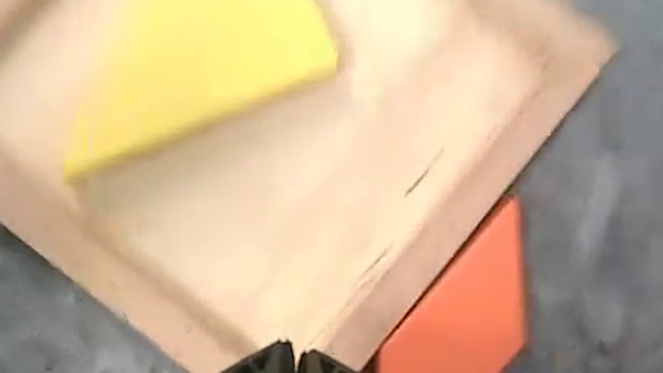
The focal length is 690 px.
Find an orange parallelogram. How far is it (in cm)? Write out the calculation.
Pixel: (463, 325)
Opposite edges: (435, 282), (519, 350)
Apparent size = sqrt((519 - 435)^2 + (350 - 282)^2) = 108 px
True size: about 2.5 cm
Depth = focal length * true size / apparent size = 690 * 2.5 / 108 = 16.0 cm
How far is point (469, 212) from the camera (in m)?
0.16
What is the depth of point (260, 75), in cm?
16.1
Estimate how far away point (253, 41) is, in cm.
16.1
